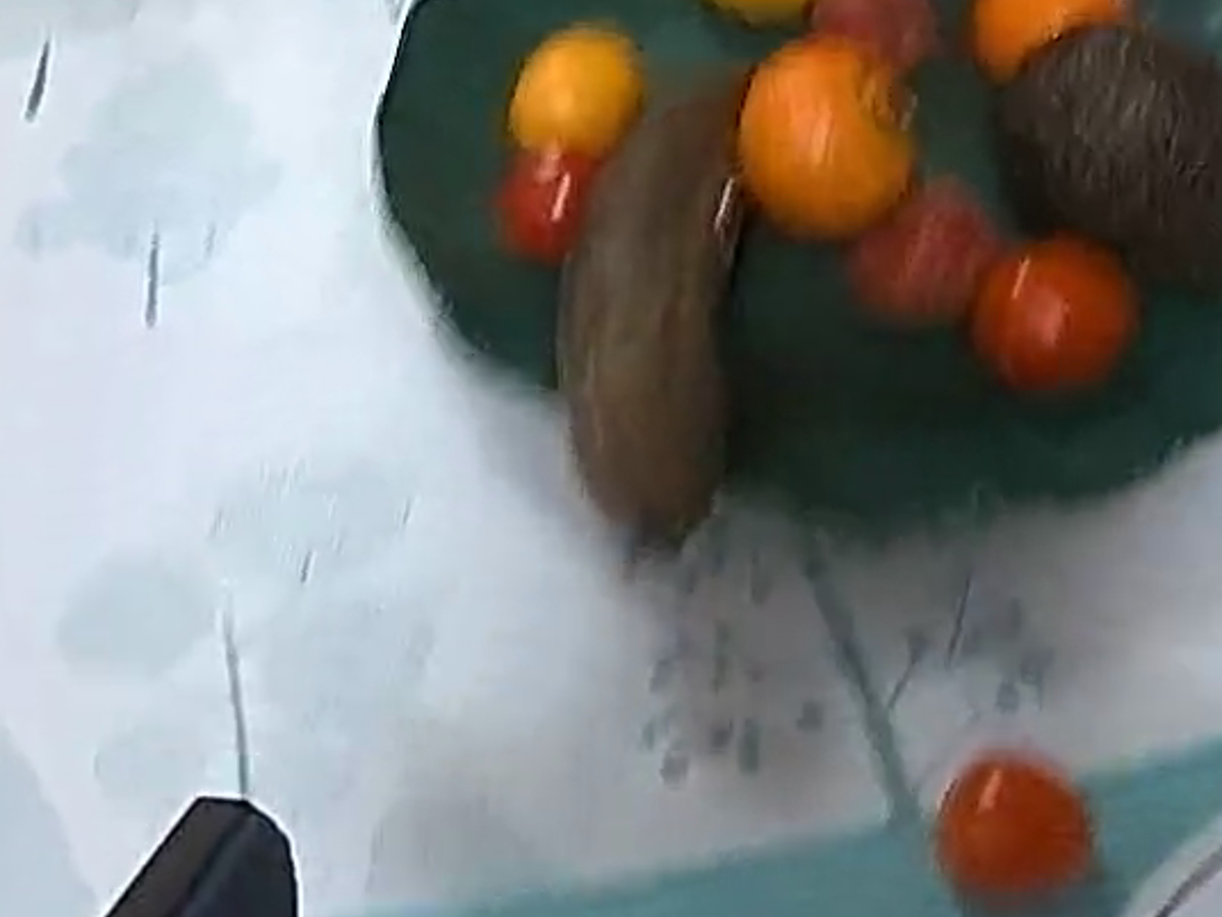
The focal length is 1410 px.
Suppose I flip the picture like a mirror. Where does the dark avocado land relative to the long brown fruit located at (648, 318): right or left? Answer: Left.
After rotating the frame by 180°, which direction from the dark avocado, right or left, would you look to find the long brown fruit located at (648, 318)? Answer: Right.
